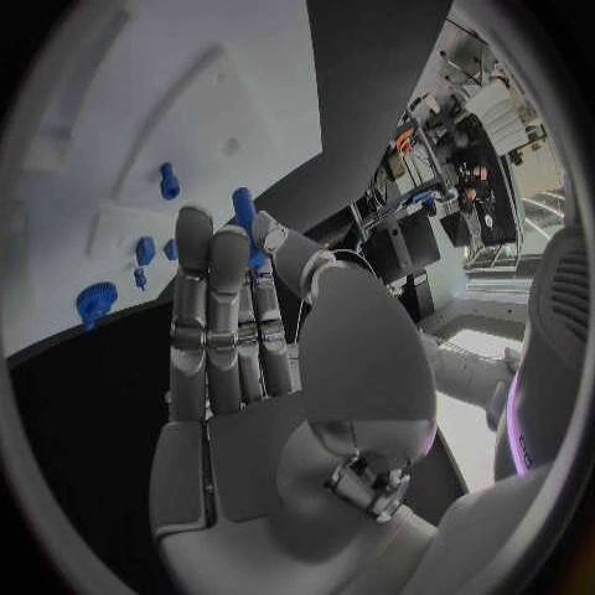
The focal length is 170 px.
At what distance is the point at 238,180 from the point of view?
6.35 inches

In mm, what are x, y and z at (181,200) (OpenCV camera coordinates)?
(-108, -75, 130)

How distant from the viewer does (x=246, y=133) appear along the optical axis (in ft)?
0.362

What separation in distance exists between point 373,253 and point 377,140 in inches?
40.10

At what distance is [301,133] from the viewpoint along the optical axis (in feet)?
0.475

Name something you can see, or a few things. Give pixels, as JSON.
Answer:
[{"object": "blue cylinder", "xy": [244, 215]}]

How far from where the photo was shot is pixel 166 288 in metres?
0.297

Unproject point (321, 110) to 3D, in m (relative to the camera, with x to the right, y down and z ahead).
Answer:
(0.030, -0.151, 0.128)

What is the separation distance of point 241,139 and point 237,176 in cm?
4.4

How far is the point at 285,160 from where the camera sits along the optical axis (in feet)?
0.578

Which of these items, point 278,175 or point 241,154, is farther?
point 278,175

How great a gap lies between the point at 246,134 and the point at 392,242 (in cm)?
112.3

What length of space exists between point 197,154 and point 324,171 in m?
0.217

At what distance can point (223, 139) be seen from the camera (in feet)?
0.338

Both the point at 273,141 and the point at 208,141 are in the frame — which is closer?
the point at 208,141

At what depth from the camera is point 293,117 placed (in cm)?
11.9

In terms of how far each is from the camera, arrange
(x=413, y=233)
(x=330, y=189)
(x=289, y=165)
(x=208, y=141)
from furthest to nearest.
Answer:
(x=413, y=233)
(x=330, y=189)
(x=289, y=165)
(x=208, y=141)

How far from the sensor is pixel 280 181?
223 millimetres
